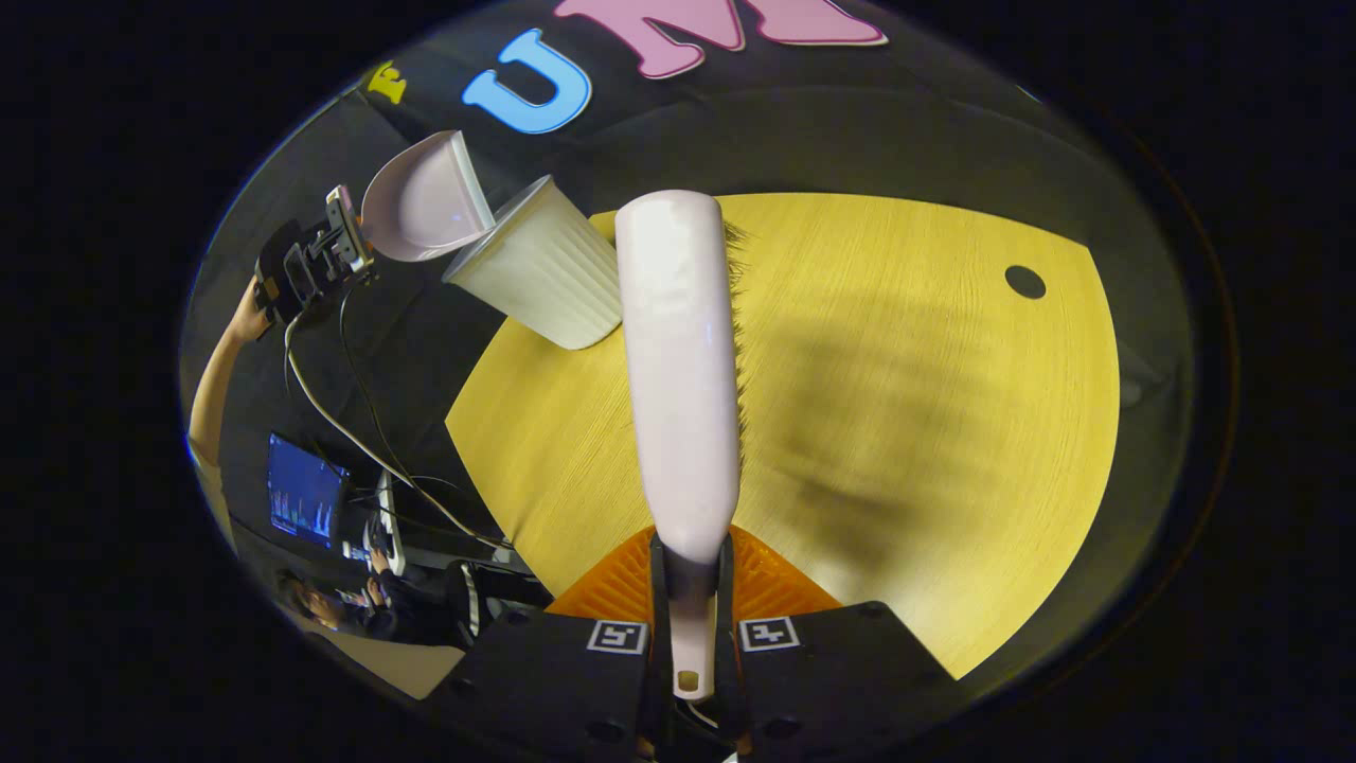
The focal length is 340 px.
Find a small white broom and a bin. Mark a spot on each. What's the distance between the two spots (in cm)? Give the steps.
Small white broom: at (678, 372), depth ≈ 10.0 cm
Bin: at (539, 266), depth ≈ 41.0 cm
Difference across the image ≈ 26.8 cm
Depth difference = 41.0 - 10.0 = 31.0 cm
Total distance = √(difference across the image² + depth difference²) = √(26.8² + 31.0²) = 41.0 cm
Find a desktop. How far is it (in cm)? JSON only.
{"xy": [933, 424], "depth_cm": 23.9}
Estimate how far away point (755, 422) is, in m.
0.336
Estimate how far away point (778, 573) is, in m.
0.098
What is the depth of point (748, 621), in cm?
6.7
